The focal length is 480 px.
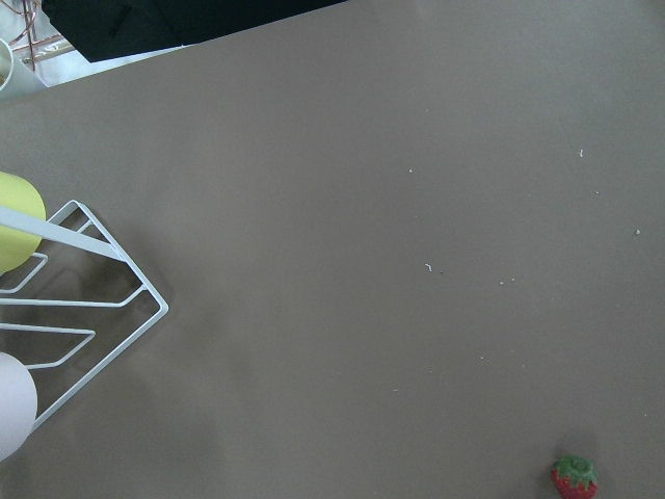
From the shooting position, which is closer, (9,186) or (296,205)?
(9,186)

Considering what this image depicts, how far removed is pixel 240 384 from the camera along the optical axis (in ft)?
1.32

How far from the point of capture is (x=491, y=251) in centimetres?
40.7

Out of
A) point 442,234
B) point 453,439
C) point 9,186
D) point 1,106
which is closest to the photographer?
point 9,186

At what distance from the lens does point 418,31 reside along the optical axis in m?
0.45

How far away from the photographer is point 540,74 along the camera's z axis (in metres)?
0.43

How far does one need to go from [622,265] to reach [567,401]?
0.12 metres

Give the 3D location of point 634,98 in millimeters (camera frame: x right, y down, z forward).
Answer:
(264, -135, 422)

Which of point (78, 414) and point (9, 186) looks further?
point (78, 414)

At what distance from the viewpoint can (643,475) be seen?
1.211ft

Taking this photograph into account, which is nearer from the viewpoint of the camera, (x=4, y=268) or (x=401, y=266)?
(x=4, y=268)

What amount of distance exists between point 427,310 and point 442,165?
127mm

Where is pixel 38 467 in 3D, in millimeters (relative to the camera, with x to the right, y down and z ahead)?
(-245, 179, 400)

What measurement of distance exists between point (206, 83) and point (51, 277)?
0.732 ft

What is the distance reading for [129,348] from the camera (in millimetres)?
413

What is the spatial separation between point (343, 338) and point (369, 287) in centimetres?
4.8

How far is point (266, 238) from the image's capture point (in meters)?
0.42

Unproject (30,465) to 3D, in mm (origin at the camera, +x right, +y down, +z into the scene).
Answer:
(-253, 178, 401)

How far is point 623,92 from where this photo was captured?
42.3 cm

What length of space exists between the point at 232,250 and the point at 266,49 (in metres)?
0.19

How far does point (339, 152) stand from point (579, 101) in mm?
216

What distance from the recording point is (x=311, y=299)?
410 millimetres

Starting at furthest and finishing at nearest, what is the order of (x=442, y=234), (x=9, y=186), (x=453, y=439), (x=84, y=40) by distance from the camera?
1. (x=84, y=40)
2. (x=442, y=234)
3. (x=453, y=439)
4. (x=9, y=186)
